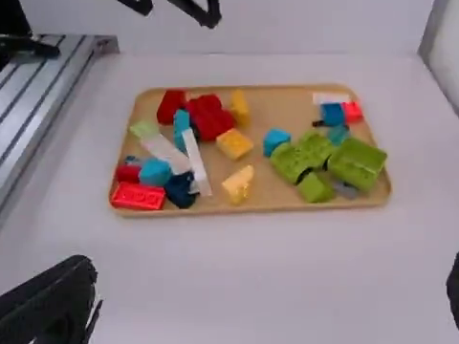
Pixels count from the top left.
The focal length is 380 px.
Given that the yellow block at 237,184 won't move, must the red block at 138,197 go left or right to reach it? Right.
Assess: does a 6 inches forward motion of the gripper leave the fingertips short of the yellow block at 237,184? (Y/N) Y.
